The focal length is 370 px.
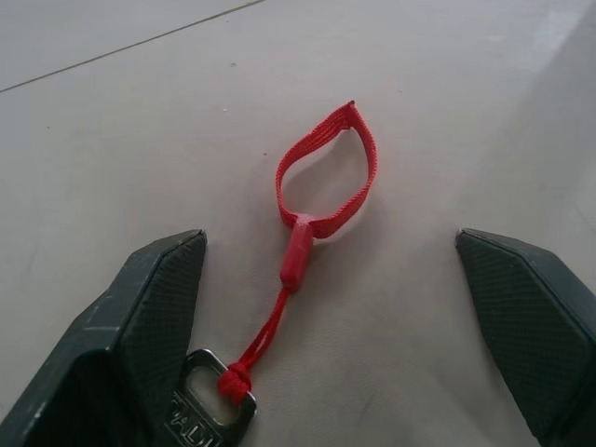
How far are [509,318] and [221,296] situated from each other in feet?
0.224

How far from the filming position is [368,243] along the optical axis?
105mm

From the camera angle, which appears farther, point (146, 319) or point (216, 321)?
point (216, 321)

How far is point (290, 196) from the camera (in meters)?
0.112

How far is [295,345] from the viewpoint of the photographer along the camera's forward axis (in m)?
0.091

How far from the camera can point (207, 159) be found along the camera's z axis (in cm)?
12.6

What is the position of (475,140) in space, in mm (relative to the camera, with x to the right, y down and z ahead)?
(61, -29, 126)

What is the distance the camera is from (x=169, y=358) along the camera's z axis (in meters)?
0.071

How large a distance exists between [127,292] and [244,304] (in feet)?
0.121

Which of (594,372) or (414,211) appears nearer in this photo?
(594,372)

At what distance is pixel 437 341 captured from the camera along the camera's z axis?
3.59 inches

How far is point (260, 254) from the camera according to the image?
4.13 inches

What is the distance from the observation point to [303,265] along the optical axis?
78mm

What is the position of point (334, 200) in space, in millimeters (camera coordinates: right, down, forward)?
(11, -7, 112)

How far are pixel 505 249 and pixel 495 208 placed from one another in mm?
37

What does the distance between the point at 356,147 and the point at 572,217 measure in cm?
6.9
